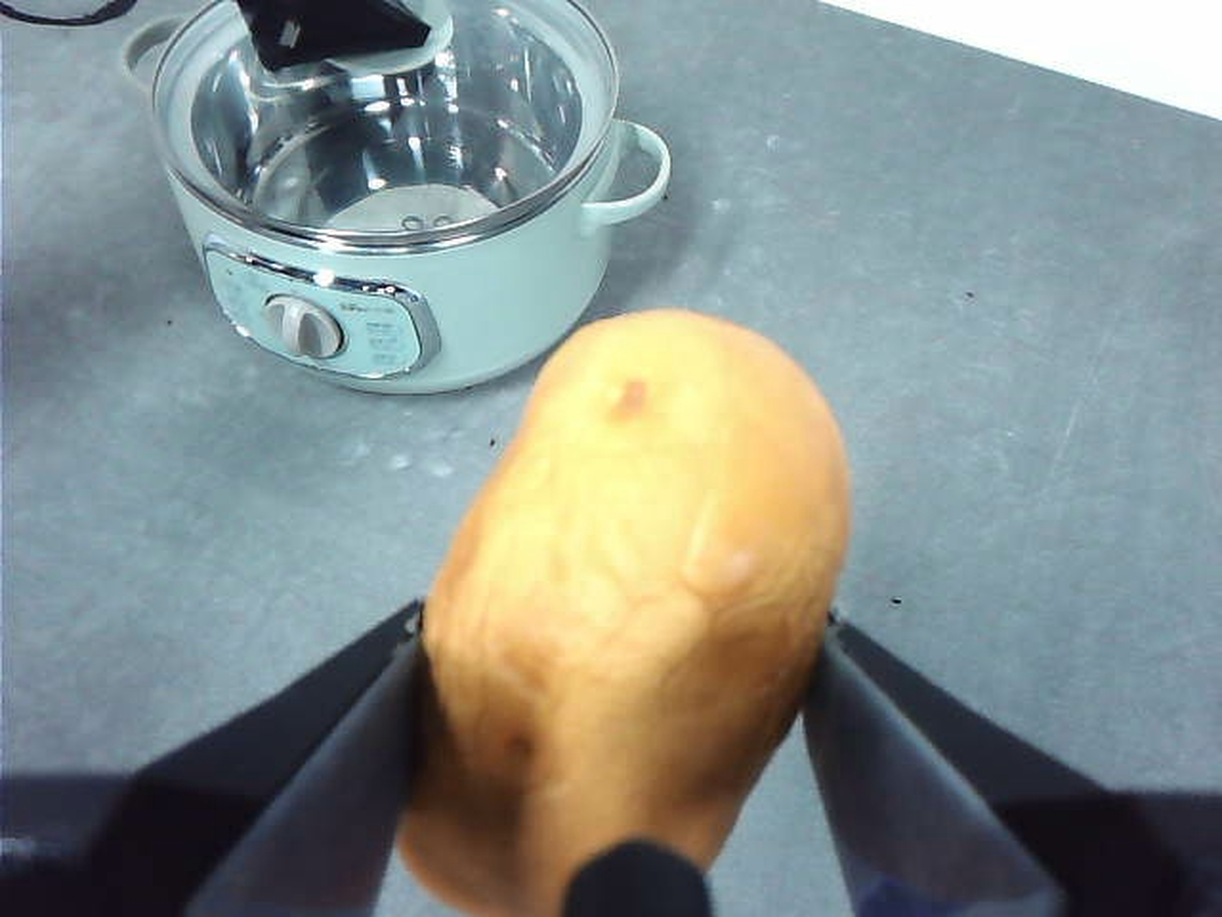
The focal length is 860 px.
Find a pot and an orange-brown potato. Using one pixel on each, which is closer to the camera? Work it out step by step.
Pot: at (476, 323), depth ~ 45.3 cm
Orange-brown potato: at (642, 612), depth ~ 9.2 cm
Depths: 9.2 < 45.3
Closer to the camera: orange-brown potato
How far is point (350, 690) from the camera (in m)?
0.097
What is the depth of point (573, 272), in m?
0.488
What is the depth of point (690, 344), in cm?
10.9
